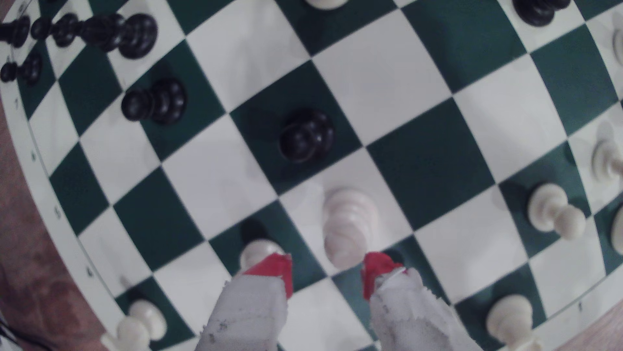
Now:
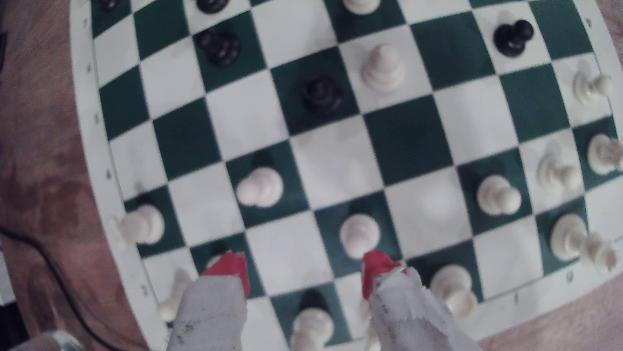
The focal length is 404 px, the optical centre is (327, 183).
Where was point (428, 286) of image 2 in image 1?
[485, 326]
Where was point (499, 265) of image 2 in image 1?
[560, 282]
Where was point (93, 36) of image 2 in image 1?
[27, 117]
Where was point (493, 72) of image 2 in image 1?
[523, 51]
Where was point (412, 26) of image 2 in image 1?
[404, 10]
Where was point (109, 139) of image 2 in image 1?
[77, 234]
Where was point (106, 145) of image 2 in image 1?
[76, 240]
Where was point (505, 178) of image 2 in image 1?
[557, 185]
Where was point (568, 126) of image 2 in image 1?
[616, 100]
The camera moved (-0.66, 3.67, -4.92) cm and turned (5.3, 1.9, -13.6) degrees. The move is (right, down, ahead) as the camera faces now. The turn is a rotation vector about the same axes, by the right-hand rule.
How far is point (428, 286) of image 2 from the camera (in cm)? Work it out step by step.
Match in image 1: (485, 326)
Lens distortion: too large to triangulate
Depth by eye: about 19.6 cm
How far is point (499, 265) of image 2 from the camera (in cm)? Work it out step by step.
Match in image 1: (560, 282)
Lens distortion: too large to triangulate
Depth by eye: about 19.1 cm
